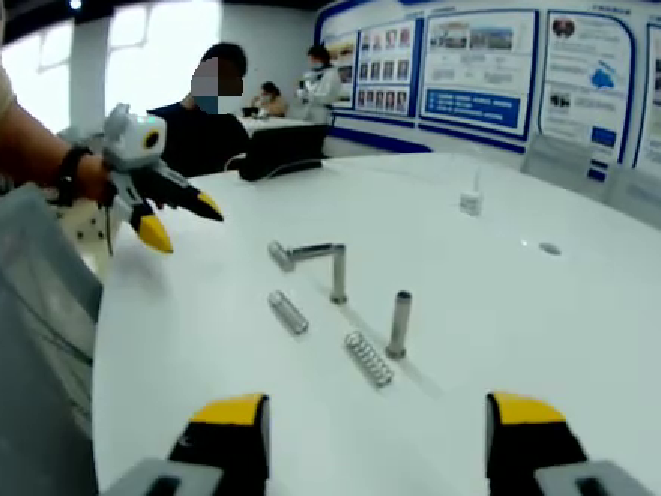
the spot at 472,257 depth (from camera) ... 15.1 in.
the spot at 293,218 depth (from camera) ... 19.7 in.
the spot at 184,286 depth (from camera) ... 12.8 in.
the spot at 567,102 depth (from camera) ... 59.2 in.
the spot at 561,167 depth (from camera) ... 59.5 in.
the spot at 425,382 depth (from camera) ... 8.4 in.
